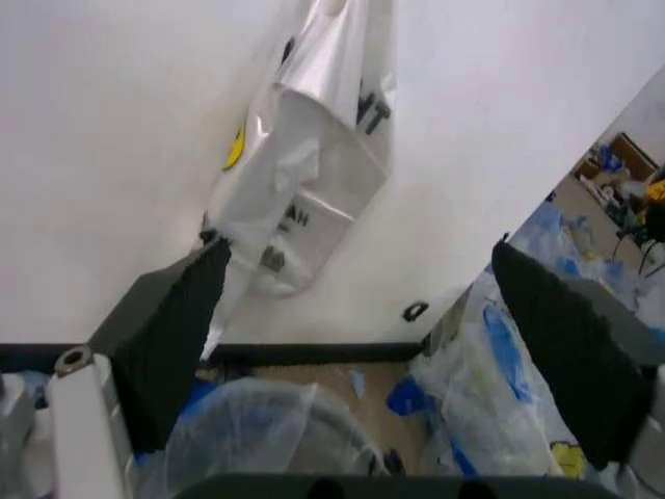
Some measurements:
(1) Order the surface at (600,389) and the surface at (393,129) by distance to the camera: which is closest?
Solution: the surface at (600,389)
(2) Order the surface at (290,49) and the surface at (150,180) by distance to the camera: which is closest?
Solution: the surface at (290,49)
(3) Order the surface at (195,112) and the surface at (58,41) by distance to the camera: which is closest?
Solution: the surface at (58,41)
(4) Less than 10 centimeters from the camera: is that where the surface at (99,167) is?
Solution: nope
